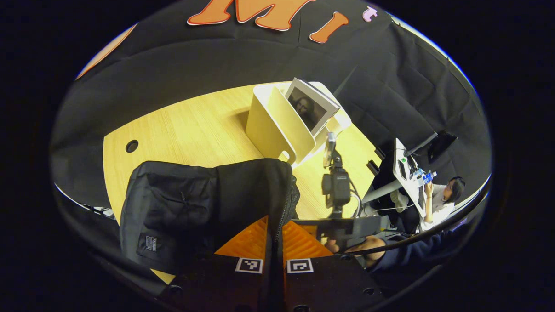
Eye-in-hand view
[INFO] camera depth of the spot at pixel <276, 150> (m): 0.40
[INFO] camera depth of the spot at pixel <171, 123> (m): 0.41
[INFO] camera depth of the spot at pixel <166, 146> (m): 0.36
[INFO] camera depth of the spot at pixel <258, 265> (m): 0.06
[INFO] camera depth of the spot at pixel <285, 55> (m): 0.53
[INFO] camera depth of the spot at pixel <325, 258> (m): 0.06
